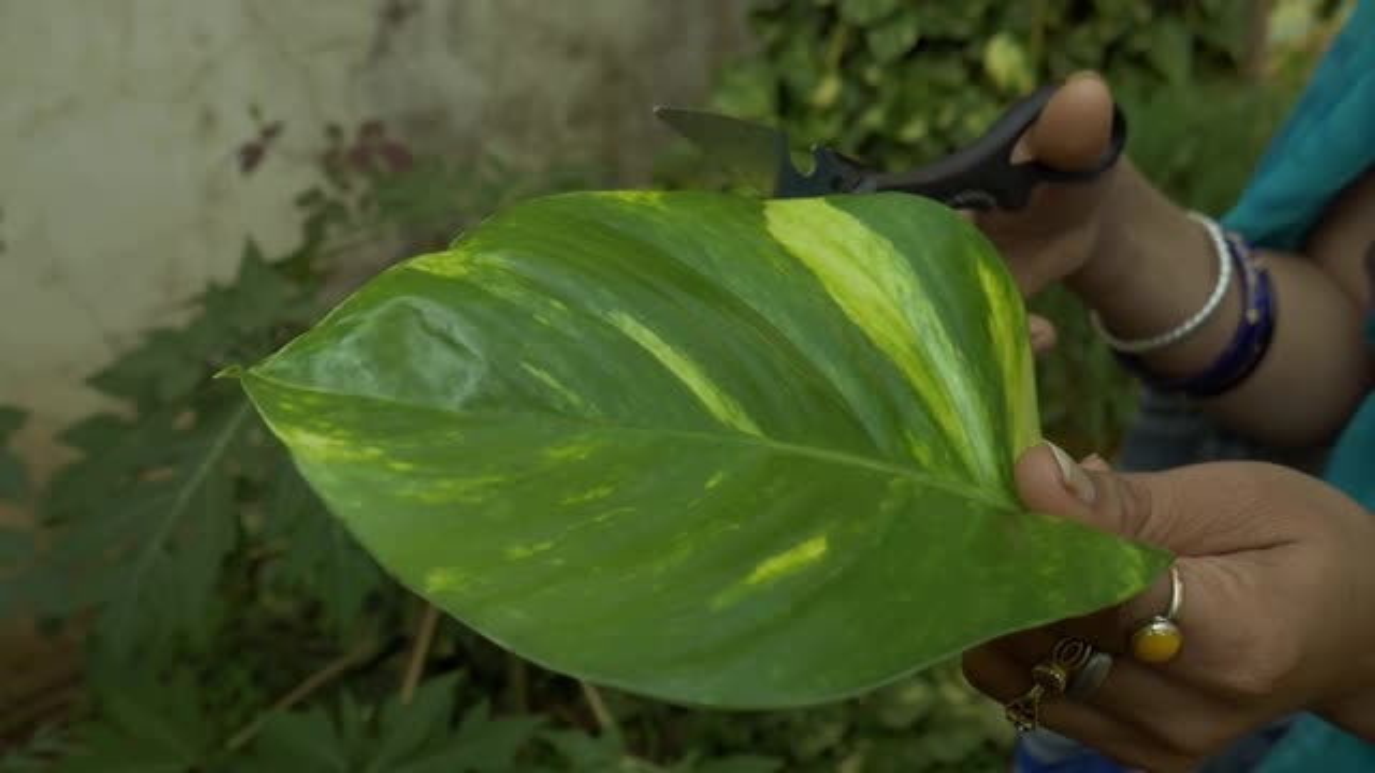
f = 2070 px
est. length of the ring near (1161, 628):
0.020 meters
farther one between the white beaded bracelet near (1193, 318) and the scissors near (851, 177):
the white beaded bracelet
